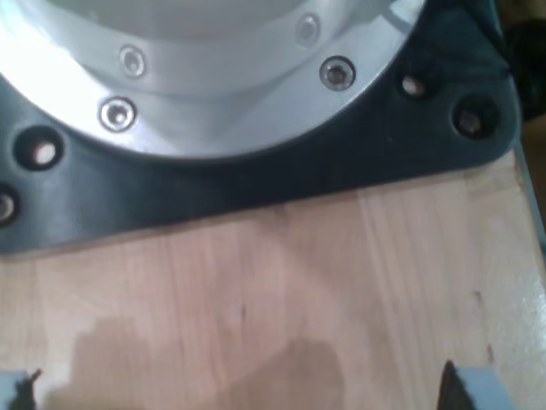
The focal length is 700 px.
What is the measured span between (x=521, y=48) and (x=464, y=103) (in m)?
0.019

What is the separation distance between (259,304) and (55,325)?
1.99 inches

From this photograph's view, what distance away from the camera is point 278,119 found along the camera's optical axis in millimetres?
165

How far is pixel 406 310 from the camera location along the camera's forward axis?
0.175m

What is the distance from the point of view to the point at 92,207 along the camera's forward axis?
6.76 inches

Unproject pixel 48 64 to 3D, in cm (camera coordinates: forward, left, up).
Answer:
(16.5, 5.3, 3.3)

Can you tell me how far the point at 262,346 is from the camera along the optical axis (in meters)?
0.173

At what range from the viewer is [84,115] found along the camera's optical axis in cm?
16.4

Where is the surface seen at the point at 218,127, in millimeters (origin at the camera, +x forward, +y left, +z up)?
(164, 13, 18)

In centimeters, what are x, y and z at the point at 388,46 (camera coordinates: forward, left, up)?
(16.8, -2.8, 3.8)

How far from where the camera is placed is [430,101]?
178 millimetres

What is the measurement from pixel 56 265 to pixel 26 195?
1.9 centimetres

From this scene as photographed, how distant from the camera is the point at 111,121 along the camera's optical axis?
164 millimetres

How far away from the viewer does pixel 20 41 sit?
0.165m

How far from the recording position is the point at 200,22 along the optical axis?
13.5cm

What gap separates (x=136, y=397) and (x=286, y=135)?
0.073 meters

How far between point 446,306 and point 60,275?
9.7 cm
